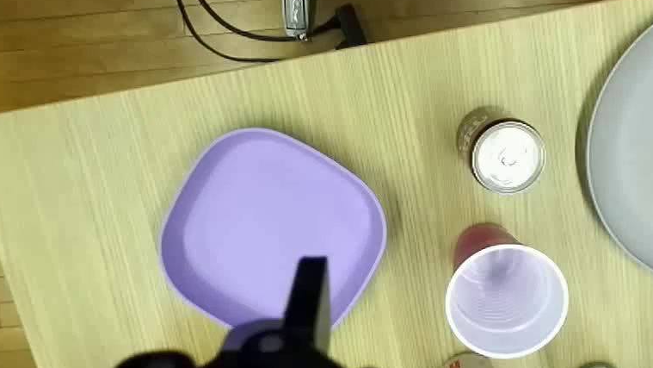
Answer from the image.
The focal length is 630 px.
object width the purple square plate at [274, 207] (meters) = 0.19
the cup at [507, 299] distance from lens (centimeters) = 55
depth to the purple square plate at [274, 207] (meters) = 0.58
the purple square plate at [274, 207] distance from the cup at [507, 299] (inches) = 9
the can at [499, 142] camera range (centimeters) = 46
